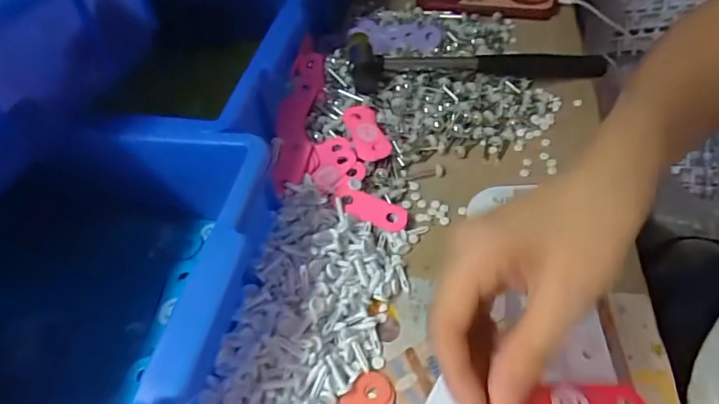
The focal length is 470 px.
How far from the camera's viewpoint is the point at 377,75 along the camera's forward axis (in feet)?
1.413

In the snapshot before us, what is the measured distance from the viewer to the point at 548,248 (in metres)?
0.183

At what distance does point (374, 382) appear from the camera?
11.32 inches

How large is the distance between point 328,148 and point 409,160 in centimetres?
7.0

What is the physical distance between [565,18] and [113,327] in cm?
58.0

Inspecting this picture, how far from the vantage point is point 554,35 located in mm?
593

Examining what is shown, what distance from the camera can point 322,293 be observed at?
307mm

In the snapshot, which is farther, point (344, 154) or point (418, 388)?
point (344, 154)

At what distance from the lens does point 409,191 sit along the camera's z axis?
1.274ft

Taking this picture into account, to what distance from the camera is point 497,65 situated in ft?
1.470

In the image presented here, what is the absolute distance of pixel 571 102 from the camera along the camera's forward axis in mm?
440

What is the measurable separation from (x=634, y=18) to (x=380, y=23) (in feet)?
2.029

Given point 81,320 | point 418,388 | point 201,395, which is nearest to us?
point 201,395

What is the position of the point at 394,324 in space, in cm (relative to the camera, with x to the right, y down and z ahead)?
(2.4, 8.2, 31.3)

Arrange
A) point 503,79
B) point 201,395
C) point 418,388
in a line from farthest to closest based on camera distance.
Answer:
point 503,79 → point 418,388 → point 201,395

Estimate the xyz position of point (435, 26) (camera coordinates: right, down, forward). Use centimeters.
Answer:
(8.4, -19.3, 51.3)

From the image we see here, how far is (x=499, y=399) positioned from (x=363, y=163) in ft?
0.770

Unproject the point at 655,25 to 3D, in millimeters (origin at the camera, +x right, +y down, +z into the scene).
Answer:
(567, -337, 895)

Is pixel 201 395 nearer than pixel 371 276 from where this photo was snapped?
Yes

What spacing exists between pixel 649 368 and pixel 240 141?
0.929 ft

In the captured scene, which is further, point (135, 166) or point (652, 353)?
point (135, 166)

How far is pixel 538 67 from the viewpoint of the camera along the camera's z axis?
0.457m

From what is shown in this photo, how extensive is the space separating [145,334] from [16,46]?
0.198 meters
